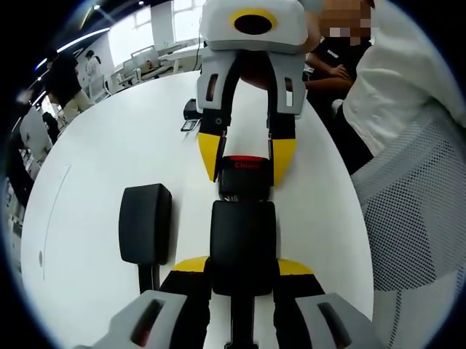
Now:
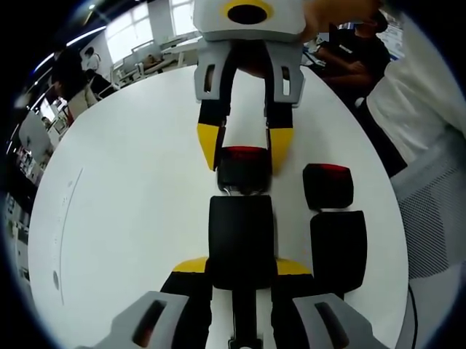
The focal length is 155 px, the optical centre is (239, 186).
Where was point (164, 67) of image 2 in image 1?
[161, 73]
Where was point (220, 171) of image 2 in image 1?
moved
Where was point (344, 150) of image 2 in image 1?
hidden
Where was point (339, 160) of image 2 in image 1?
hidden
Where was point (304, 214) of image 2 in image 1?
hidden
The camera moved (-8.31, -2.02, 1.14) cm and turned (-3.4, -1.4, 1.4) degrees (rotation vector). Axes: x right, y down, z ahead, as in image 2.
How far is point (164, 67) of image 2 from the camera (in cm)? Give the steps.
Same point in image 1: (161, 73)
Lens distortion: too large to triangulate
Depth by eye ≈ 163.3 cm
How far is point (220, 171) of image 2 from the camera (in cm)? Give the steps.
Same point in image 1: it moved, so can't triangulate
Depth by eye ≈ 14.7 cm
